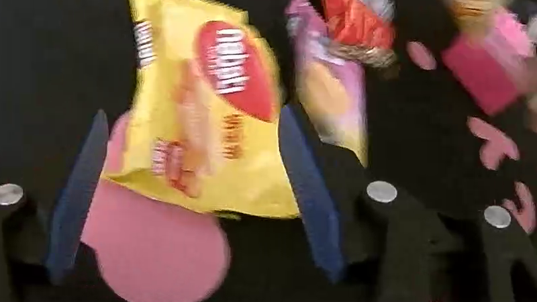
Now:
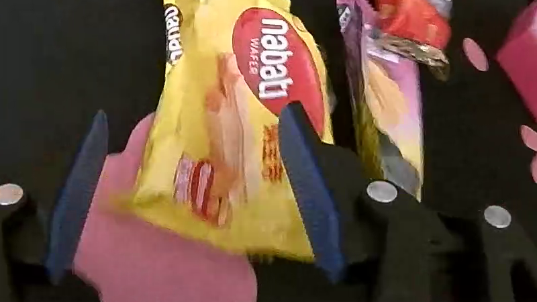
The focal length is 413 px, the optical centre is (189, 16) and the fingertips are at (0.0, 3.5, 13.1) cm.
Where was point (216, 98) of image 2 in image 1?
[182, 94]
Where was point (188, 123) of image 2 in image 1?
[160, 114]
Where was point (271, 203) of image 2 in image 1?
[234, 175]
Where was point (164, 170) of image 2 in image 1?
[142, 151]
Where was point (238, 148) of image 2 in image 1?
[203, 132]
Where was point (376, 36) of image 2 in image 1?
[327, 44]
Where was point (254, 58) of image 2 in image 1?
[212, 62]
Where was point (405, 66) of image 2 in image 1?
[350, 68]
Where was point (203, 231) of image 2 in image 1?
[176, 198]
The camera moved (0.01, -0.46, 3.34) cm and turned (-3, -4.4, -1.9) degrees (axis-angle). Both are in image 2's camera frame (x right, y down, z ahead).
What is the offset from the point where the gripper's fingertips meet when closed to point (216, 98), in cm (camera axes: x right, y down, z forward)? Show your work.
Same point in image 1: (182, 94)
Lens distortion: small
With the camera's turn undone = (182, 94) rotated by (3, 4.4, 1.9) degrees = (211, 72)
Parallax in y = 72 - 98 = -26 px
Pixels from centre = 72 - 16 = 56 px
Depth = (focal length * move down - pixels from centre * move ahead) / parallax = (413 * (-0.46) - 56 * 3.34) / (-26) = (-189.98 - 187.04) / (-26) = -377.02 / (-26) = 14.5 cm
Right of the camera = (x - centre x) * depth / focal length = (216 - 189) * 14.5 / 413 = 0.9 cm
Down from the camera = (y - centre y) * depth / focal length = (98 - 16) * 14.5 / 413 = 2.9 cm
Offset = (right, down, depth) - fingertips = (0.9, 2.9, 14.5) - (0.0, 3.5, 13.1) = (0.9, -0.6, 1.4) cm
Would closing now pinch that exact spot? no
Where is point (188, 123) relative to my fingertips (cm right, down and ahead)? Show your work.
Same point in image 1: (160, 114)
Lens distortion: small
With the camera's turn undone = (160, 114) rotated by (3, 4.4, 1.9) degrees = (189, 91)
Parallax in y = 91 - 123 = -32 px
Pixels from centre = 91 - 16 = 75 px
Depth = (focal length * move down - pixels from centre * move ahead) / parallax = (413 * (-0.46) - 75 * 3.34) / (-32) = (-189.98 - 250.5) / (-32) = -440.48 / (-32) = 13.8 cm
Right of the camera = (x - centre x) * depth / focal length = (188 - 189) * 13.8 / 413 = 0.0 cm
Down from the camera = (y - centre y) * depth / focal length = (123 - 16) * 13.8 / 413 = 3.6 cm
Offset = (right, down, depth) - fingertips = (0.0, 3.6, 13.8) - (0.0, 3.5, 13.1) = (0.0, 0.1, 0.7) cm
Would closing now pinch that exact spot? maybe
